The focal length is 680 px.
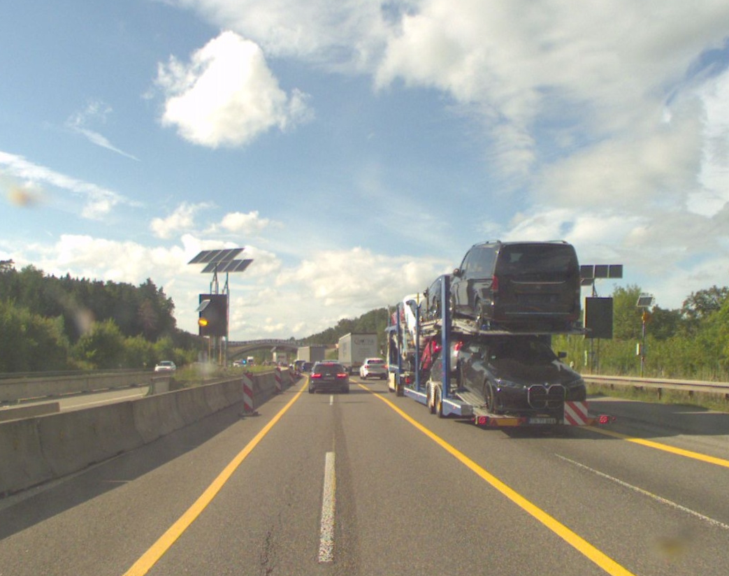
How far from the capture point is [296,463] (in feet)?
32.0

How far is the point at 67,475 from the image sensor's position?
8.60m

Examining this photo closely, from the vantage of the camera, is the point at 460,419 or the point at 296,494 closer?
the point at 296,494

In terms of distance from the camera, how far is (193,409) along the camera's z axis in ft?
54.8

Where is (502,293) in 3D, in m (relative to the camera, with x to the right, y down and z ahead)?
(2.61, 0.15, 13.36)

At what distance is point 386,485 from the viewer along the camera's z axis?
312 inches

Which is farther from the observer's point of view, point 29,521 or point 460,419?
point 460,419

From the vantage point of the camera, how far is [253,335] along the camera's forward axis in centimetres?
1881

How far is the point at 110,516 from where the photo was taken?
6.28 m

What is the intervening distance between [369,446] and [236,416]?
7549 millimetres

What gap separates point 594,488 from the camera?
7.75 meters

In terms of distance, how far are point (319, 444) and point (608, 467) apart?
489 centimetres

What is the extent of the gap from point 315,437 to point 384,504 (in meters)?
6.34

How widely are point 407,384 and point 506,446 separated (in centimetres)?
1509

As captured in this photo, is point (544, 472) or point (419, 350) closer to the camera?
point (544, 472)

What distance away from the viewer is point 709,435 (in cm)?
1299

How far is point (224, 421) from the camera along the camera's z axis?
1648 centimetres

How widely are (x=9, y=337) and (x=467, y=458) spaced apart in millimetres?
53874

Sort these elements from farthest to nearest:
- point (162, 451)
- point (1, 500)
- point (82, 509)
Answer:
point (162, 451) > point (1, 500) > point (82, 509)

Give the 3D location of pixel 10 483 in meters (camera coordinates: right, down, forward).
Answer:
(-4.15, 2.25, 7.46)

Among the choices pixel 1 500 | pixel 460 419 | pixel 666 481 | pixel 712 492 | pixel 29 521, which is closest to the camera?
pixel 29 521

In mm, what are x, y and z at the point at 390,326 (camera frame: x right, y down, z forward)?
(1018, 1755, 30100)

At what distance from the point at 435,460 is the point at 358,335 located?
53980mm
